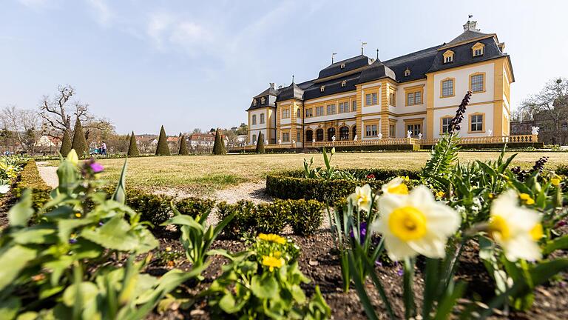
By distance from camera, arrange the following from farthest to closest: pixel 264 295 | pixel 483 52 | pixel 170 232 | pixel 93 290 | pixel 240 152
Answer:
pixel 240 152 > pixel 483 52 > pixel 170 232 > pixel 264 295 > pixel 93 290

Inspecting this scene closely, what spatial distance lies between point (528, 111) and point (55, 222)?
57972 mm

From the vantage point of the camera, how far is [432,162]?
373 cm

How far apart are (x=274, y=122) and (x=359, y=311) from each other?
3863cm

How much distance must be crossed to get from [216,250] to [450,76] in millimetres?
28251

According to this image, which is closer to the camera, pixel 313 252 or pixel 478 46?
pixel 313 252

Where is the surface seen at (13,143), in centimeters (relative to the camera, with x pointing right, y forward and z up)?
(-4135, 3650, 255)

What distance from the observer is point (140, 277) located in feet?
3.84

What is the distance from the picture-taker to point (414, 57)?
29.1m

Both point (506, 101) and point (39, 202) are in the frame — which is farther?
point (506, 101)

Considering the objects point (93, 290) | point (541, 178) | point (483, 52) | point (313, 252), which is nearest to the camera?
point (93, 290)

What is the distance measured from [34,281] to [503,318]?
214 centimetres

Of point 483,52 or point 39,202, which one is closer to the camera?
point 39,202

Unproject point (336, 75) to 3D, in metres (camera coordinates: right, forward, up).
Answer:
(7.56, 34.12, 12.11)

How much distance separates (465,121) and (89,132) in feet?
157

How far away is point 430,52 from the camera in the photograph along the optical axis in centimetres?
2761

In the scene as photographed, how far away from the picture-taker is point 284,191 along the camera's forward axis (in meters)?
4.88

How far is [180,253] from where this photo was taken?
6.39 feet

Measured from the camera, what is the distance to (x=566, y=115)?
3256 centimetres

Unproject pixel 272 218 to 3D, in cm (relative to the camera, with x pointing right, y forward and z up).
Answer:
(-12, 255, -63)

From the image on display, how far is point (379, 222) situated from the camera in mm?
922

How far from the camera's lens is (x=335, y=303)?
1.43 meters

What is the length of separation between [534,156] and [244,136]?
5573 centimetres
